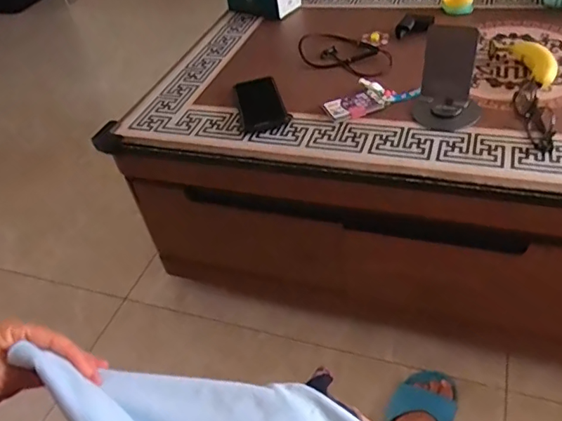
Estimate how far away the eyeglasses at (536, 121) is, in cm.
71.3
